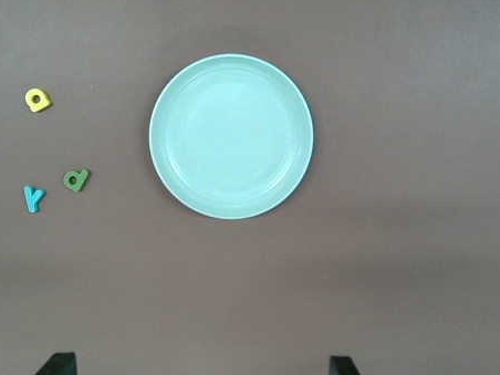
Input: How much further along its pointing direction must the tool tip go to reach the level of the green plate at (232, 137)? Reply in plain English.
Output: Along where the gripper points, the separation between its tips and the green plate at (232, 137) is 39.0cm.
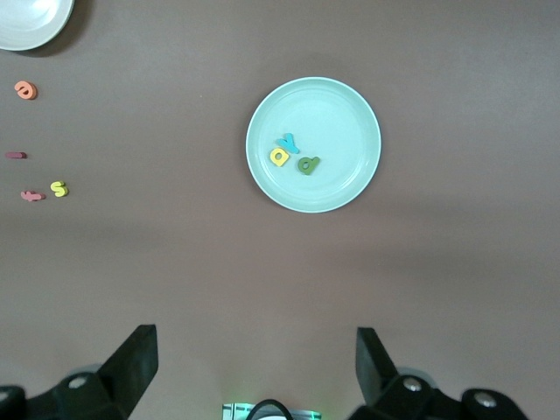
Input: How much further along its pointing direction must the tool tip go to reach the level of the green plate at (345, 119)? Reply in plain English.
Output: Along where the gripper points, the separation between its tips and the green plate at (345, 119) is 35.9cm.
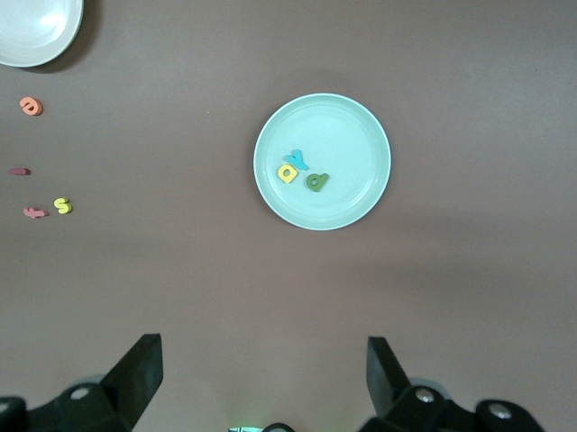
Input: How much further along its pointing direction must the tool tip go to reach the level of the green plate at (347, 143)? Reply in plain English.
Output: Along where the gripper points, the separation between its tips and the green plate at (347, 143) is 36.9cm.
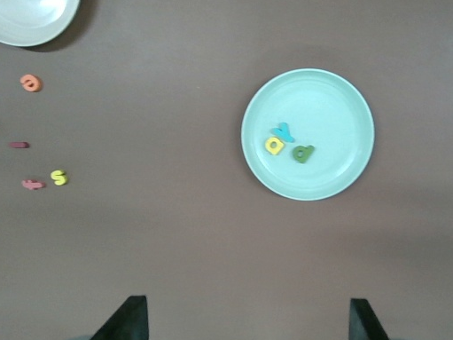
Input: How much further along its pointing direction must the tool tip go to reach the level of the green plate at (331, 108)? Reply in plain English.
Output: Along where the gripper points, the separation between its tips and the green plate at (331, 108) is 37.8cm.
